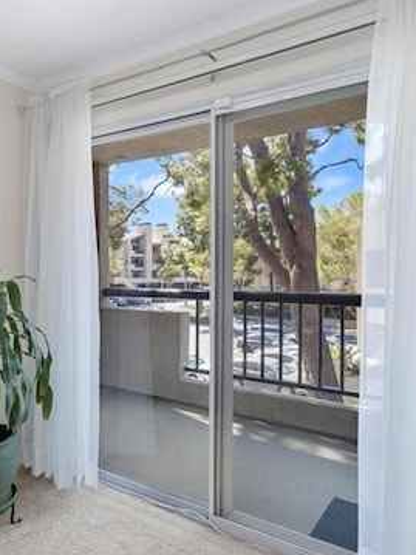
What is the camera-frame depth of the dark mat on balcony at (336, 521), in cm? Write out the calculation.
Opposite edges: (310, 532), (357, 549)
Physical size across the line of sight ≈ 23.0 cm
Apparent size = √((357 − 310)² + (549 − 532)²) = 50 px
Focal length ≈ 430 px
Distance from the camera = focal length × physical size ÷ apparent size = 430 × 23.0 ÷ 50 = 197.8 cm
